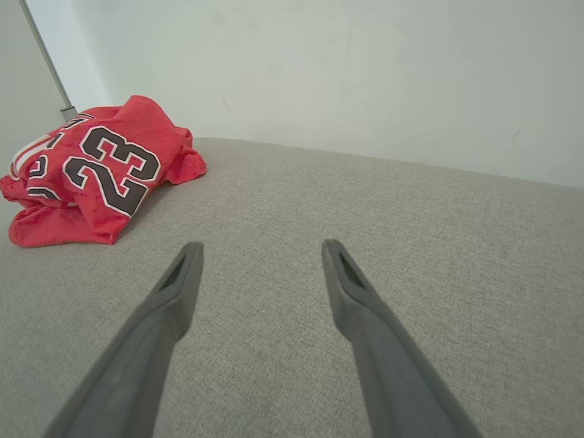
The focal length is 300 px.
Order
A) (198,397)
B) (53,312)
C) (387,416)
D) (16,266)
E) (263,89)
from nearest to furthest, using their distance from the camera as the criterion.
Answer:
(387,416)
(198,397)
(53,312)
(16,266)
(263,89)

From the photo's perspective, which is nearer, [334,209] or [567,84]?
[334,209]

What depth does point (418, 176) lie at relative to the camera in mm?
331

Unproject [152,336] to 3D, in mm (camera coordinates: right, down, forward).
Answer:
(-34, 29, 69)

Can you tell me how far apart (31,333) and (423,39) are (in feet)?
1.943

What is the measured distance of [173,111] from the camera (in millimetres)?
841

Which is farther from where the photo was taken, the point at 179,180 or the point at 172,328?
the point at 179,180

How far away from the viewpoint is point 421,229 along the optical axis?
0.817 feet

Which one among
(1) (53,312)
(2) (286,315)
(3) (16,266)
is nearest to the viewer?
(2) (286,315)

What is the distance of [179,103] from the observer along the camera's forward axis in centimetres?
81.4

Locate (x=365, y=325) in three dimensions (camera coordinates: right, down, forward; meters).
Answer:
(0.019, 0.027, 0.075)

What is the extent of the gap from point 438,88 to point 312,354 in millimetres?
468

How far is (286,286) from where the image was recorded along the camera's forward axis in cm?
21.3

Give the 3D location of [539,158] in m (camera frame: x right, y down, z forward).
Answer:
(0.360, -0.088, 0.451)

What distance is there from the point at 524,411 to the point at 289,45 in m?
0.615

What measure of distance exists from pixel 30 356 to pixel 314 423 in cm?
22.0

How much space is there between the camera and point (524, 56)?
410 millimetres

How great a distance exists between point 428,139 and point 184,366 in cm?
50.9

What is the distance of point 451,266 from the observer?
211mm

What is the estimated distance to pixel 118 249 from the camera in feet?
0.921

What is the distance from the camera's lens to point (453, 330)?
0.172 metres

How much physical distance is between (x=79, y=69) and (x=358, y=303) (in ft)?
3.989

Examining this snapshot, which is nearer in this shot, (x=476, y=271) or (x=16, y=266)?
(x=476, y=271)
